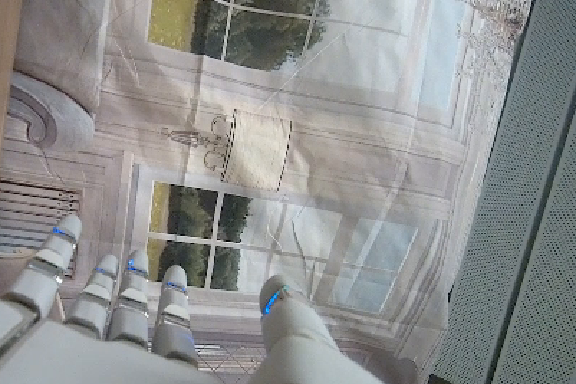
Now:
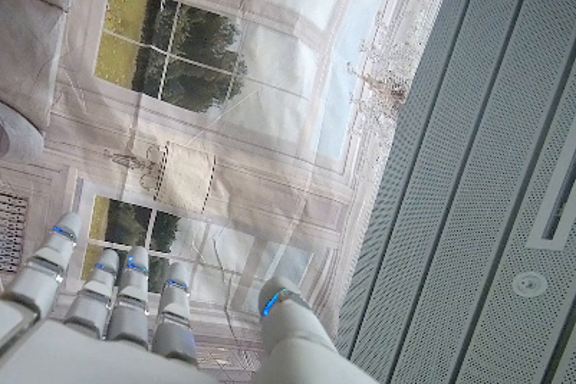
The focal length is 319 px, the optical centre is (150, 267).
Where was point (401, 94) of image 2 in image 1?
[517, 22]
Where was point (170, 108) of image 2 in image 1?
[236, 70]
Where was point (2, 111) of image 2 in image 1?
[47, 94]
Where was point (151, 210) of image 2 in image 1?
[217, 193]
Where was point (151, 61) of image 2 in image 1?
[212, 15]
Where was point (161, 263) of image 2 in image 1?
[231, 255]
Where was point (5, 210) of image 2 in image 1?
[56, 207]
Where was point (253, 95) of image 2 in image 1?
[338, 40]
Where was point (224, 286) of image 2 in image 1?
[306, 277]
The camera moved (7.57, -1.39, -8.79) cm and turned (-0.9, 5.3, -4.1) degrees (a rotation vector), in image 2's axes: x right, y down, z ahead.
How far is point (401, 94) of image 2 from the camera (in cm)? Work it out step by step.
Same point in image 1: (517, 22)
Lens distortion: small, but non-square pixels can throw off triangulation
Estimated depth ~ 73.6 cm
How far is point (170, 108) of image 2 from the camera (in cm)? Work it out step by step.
Same point in image 1: (236, 70)
Lens distortion: small, but non-square pixels can throw off triangulation
Estimated depth ~ 61.9 cm
